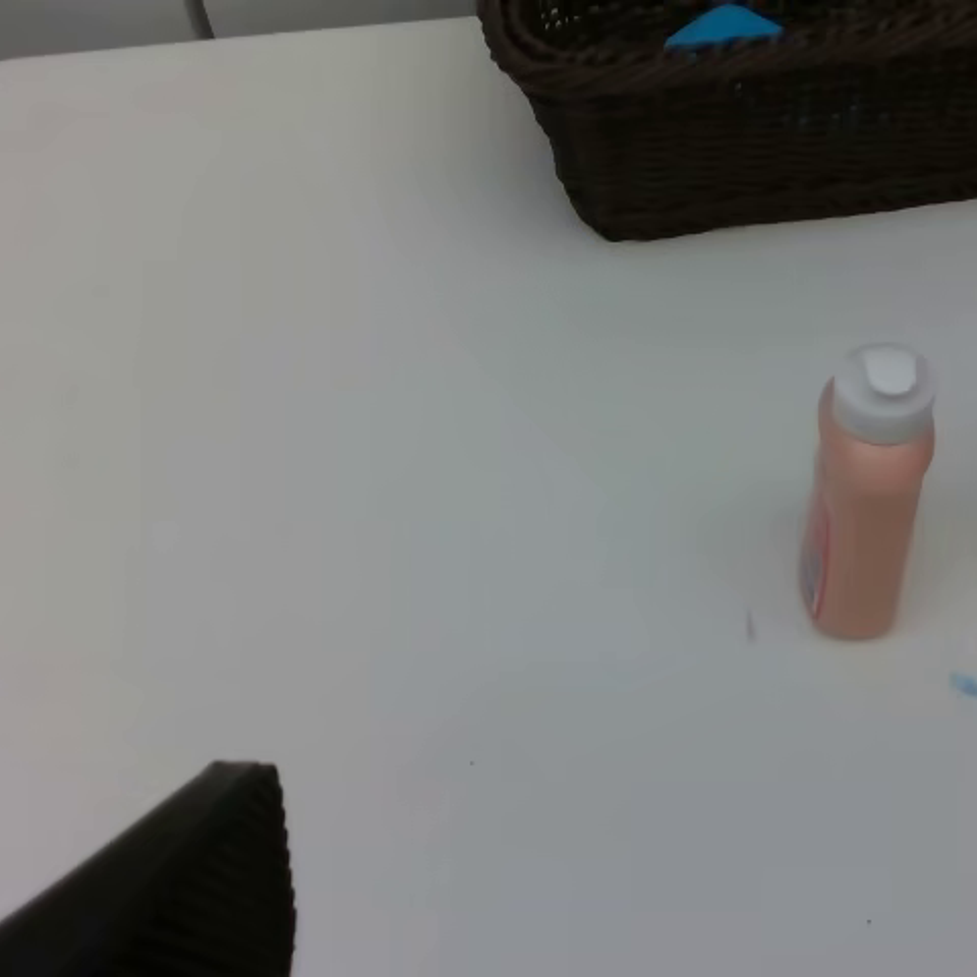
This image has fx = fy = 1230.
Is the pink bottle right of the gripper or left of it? right
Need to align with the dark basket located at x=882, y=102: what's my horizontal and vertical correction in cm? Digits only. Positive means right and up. +9.8, +2.4
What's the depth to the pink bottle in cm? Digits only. 34.1
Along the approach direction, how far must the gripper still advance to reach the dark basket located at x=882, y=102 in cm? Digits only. 43.2
